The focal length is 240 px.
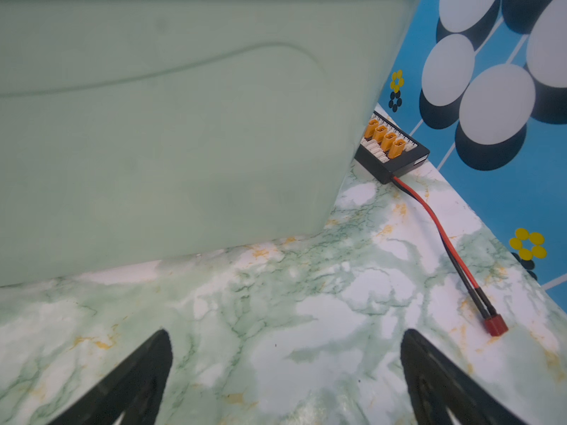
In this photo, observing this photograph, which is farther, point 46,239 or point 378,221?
point 378,221

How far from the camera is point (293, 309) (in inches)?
7.18

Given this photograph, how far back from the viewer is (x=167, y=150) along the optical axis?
11.6cm

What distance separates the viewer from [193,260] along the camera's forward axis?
19.9cm

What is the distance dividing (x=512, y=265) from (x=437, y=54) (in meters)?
0.27

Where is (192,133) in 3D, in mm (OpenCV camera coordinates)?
(-43, -35, 112)

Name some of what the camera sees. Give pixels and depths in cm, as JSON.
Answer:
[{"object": "connector board", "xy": [391, 151], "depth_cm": 27.6}, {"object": "loose red-black lead", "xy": [442, 228], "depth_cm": 21.4}]

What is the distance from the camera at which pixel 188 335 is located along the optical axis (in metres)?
0.17

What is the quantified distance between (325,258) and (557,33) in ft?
0.91

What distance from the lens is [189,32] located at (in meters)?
0.08

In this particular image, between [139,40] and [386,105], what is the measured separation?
0.45 m

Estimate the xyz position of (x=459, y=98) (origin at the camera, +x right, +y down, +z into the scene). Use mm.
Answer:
(224, -136, 305)

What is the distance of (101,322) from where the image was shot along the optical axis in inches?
6.56

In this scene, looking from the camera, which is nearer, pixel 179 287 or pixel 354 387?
pixel 354 387

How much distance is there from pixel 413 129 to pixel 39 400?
0.48 meters

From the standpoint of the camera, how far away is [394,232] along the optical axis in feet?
0.75

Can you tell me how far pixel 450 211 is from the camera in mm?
251
